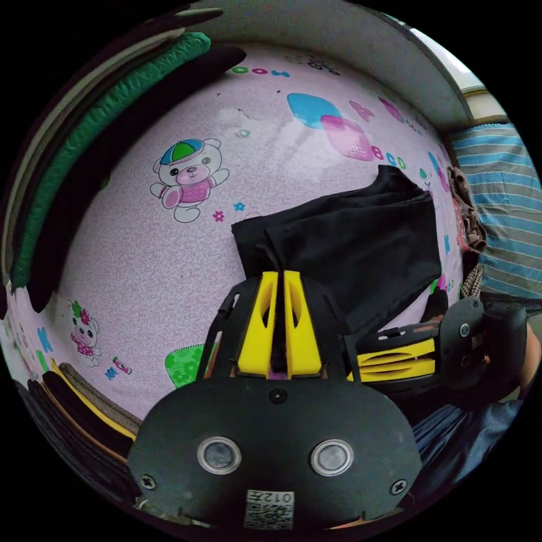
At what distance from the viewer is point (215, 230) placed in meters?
0.198

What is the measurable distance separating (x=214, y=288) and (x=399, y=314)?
391 mm

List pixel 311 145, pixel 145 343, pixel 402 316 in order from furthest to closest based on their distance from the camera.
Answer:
pixel 402 316
pixel 311 145
pixel 145 343

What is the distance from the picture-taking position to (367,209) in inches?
9.24

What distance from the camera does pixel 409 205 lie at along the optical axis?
0.811 ft

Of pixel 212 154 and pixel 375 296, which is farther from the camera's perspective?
pixel 375 296

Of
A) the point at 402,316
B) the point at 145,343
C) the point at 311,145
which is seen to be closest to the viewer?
the point at 145,343

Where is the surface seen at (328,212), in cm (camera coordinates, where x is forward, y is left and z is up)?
(22.8, -8.4, 9.6)

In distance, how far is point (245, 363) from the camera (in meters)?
0.063

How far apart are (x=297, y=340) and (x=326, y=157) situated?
0.298 meters

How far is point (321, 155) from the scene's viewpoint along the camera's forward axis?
22.7 centimetres

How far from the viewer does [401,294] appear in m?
0.265

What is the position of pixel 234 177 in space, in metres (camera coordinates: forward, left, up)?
(0.197, 0.057, 0.137)

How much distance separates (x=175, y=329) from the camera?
7.61 inches

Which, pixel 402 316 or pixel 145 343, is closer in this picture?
pixel 145 343

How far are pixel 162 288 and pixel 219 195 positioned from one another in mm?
149

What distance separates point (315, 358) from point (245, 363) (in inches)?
1.23

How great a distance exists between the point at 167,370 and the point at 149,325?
0.261ft

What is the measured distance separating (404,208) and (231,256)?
35.0 centimetres

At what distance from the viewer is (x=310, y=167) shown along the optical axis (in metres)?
0.224

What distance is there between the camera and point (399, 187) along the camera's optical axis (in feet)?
0.801

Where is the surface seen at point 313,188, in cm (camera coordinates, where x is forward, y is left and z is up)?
(22.7, -6.2, 13.7)

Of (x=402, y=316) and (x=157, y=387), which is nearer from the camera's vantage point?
(x=157, y=387)
